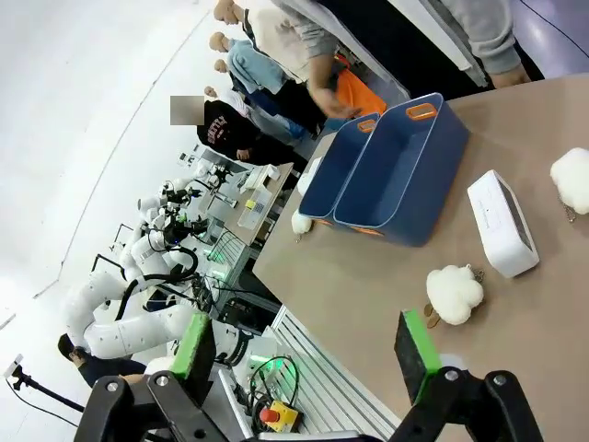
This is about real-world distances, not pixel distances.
* **Distance (the spot at pixel (x=408, y=257), the spot at pixel (x=424, y=213)):** 0.091 meters
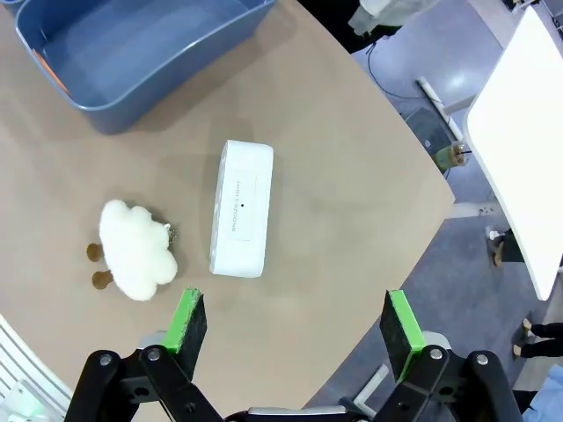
* **Distance (the spot at pixel (x=134, y=31), the spot at pixel (x=409, y=64)):** 1.315 meters
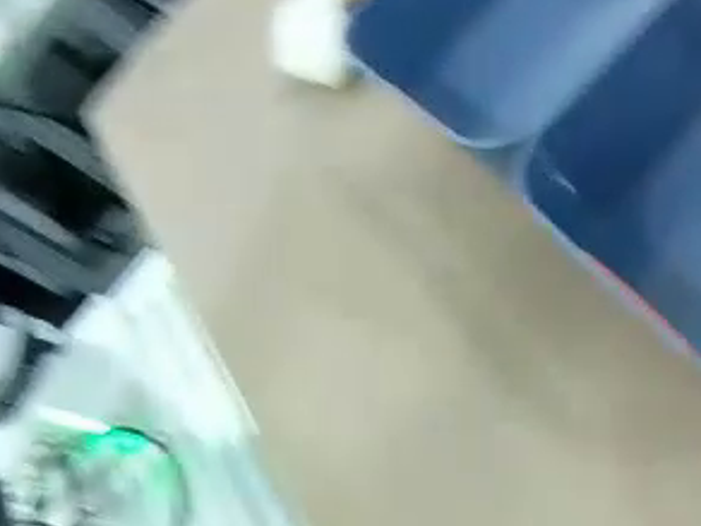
* **Distance (the spot at pixel (x=265, y=42), the spot at pixel (x=214, y=416)):** 0.368 meters
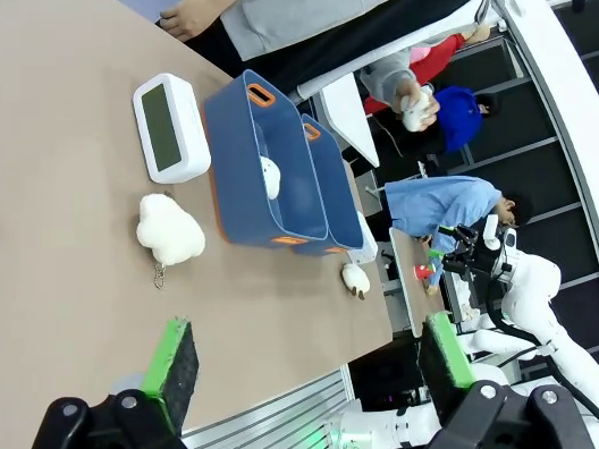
* **Distance (the spot at pixel (x=579, y=311), the spot at pixel (x=322, y=146)):** 4.390 meters
